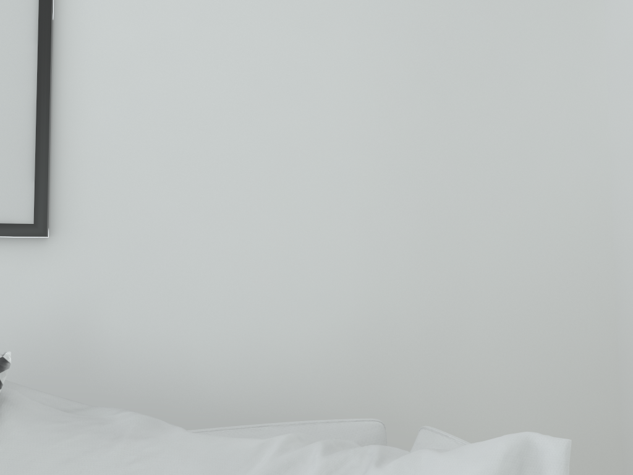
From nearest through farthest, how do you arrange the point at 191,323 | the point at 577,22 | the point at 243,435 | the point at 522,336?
the point at 243,435, the point at 191,323, the point at 522,336, the point at 577,22

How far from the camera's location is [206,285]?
0.95 meters

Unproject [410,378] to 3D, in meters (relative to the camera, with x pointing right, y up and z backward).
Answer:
(0.18, -0.27, -1.05)

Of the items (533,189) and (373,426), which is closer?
(373,426)

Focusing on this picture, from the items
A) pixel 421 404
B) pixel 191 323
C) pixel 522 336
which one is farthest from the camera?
pixel 522 336

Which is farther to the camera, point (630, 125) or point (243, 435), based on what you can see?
point (630, 125)

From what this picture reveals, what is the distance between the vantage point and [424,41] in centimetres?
111

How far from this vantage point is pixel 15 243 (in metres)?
0.86

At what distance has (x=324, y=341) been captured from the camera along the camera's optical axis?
101 cm

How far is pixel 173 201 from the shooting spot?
938 mm

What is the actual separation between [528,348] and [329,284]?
0.46 meters

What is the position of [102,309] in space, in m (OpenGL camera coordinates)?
(-0.35, -0.12, -0.89)

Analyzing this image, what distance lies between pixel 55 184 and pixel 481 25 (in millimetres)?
890

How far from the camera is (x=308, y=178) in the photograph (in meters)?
1.02

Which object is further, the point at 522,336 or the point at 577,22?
the point at 577,22

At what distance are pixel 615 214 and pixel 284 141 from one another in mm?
769

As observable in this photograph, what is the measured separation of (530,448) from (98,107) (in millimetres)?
812

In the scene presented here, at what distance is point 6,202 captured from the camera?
85 cm

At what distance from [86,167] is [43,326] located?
264 millimetres

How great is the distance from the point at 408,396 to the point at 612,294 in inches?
21.2

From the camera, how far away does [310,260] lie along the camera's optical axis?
101cm

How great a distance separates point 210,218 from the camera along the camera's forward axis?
37.6 inches

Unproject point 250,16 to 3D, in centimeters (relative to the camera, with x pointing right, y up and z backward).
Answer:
(-12, 40, -100)
